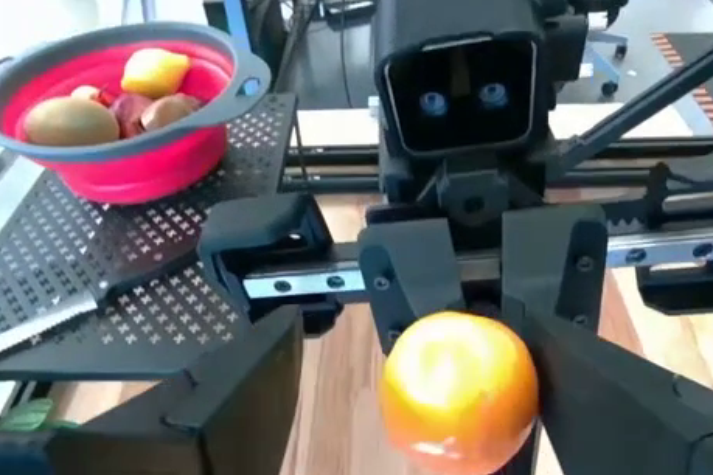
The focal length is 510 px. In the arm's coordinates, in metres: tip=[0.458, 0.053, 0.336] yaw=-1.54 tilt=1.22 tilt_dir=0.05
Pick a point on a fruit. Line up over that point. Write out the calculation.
Fruit: at (462, 391)
Going straight down, the gripper lands at: (419, 340)
Offset right in the image ≈ 0.006 m
Offset up in the image ≈ -0.019 m
Image right, in the arm's axes = (cos(yaw), sin(yaw)) = (cos(-1.54), sin(-1.54)) = (0.031, -1.000)
Image up, in the arm's axes = (-sin(yaw), cos(yaw)) = (1.000, 0.031)
Move = offset right · image right + offset up · image up = 0.006 · (0.031, -1.000) + (-0.019) · (1.000, 0.031) = (-0.019, -0.007) m
Target = tip + move = (0.458, 0.053) + (-0.019, -0.007) = (0.439, 0.046) m
Length of the move = √((-0.019)² + (-0.007)²) = 0.02025 m
Lined up to begin with (within 0.02 m)? 0.02025 ≥ 0.02, so no
